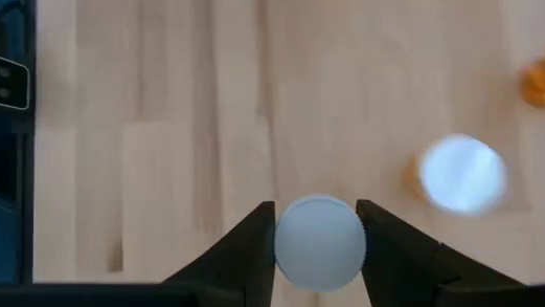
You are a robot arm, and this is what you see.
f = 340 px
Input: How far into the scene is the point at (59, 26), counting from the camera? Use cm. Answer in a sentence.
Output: The z-distance from the camera to the point at (59, 26) is 33.4 cm.
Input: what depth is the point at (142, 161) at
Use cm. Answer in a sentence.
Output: In camera coordinates, the point at (142, 161) has a depth of 30.3 cm.
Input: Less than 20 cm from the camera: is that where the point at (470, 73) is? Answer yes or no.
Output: no
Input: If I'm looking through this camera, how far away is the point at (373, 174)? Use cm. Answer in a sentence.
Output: Seen from the camera, the point at (373, 174) lies at a depth of 26.5 cm.
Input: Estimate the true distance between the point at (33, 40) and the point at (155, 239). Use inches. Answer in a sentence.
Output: The distance of the point at (33, 40) from the point at (155, 239) is about 9.2 in.
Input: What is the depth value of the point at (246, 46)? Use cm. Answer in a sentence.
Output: In camera coordinates, the point at (246, 46) has a depth of 29.6 cm.
